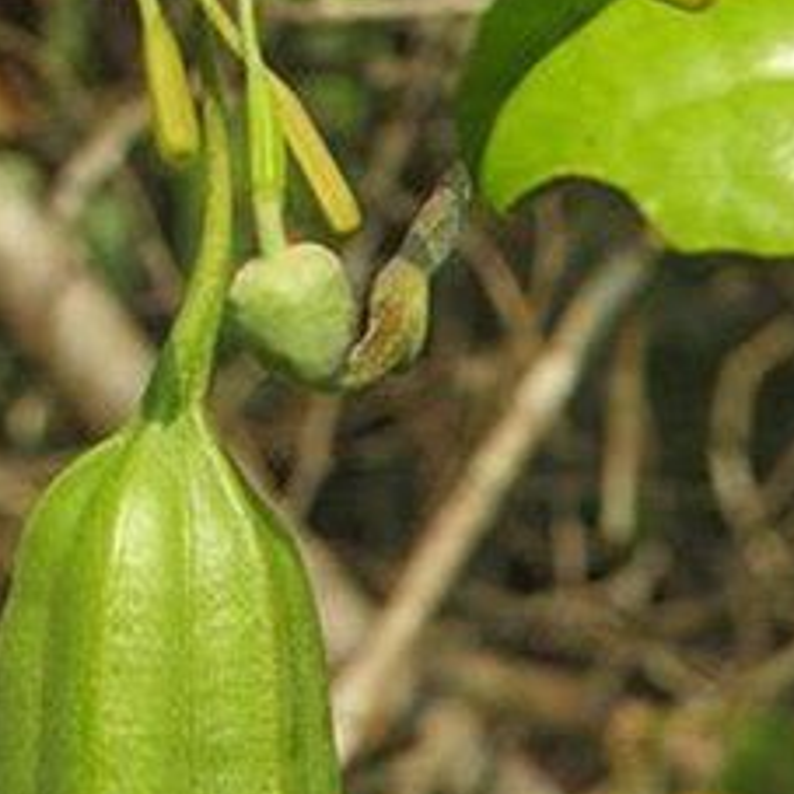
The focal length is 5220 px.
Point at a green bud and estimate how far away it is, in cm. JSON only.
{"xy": [295, 313], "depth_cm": 37.9}
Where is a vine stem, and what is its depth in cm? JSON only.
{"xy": [204, 274], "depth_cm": 40.1}
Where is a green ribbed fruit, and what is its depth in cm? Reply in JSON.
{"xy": [159, 732], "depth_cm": 38.5}
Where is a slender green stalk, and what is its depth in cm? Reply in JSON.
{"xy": [281, 92], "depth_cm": 39.4}
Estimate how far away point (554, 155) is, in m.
0.429
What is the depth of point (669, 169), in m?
0.423
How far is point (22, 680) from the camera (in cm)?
39.2
